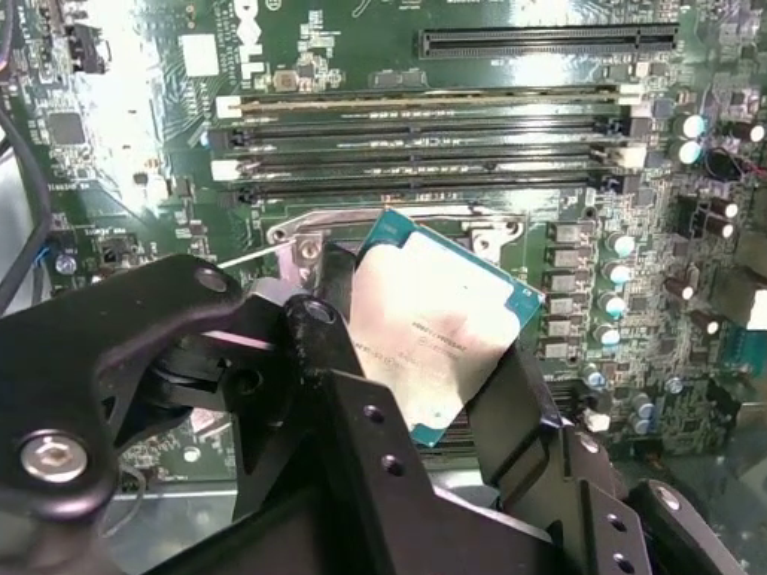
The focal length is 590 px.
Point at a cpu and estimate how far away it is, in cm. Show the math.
Location: (438, 334)
Opposite edges: (356, 259), (487, 376)
Span in pixels = sqrt((487 - 356)^2 + (376 - 259)^2) = 176 px
True span: about 4.5 cm
Distance from the camera = focal length * true span / span in pixels = 590 * 4.5 / 176 = 15.1 cm
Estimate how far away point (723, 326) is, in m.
0.265
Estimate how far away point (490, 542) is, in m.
0.086
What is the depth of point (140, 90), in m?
0.214
